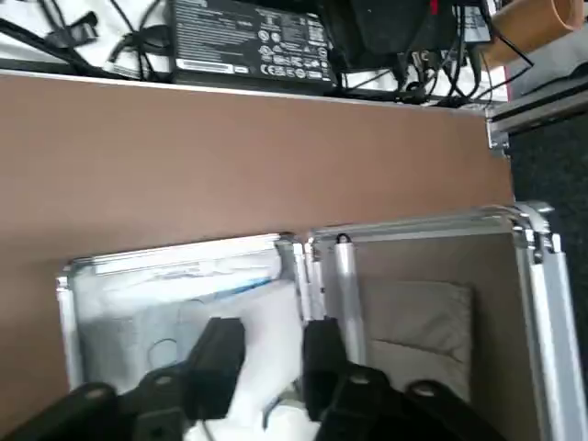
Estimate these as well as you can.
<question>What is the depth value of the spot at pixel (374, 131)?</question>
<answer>47.4 cm</answer>
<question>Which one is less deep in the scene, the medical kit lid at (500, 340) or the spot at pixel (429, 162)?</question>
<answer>The medical kit lid at (500, 340)</answer>
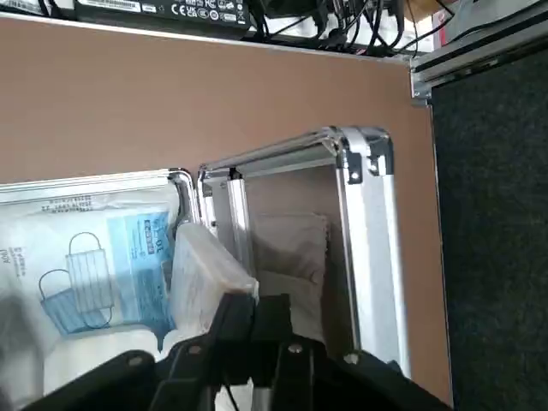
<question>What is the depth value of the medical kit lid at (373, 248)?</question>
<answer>14.4 cm</answer>
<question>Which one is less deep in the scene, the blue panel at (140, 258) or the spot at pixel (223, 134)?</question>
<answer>The blue panel at (140, 258)</answer>
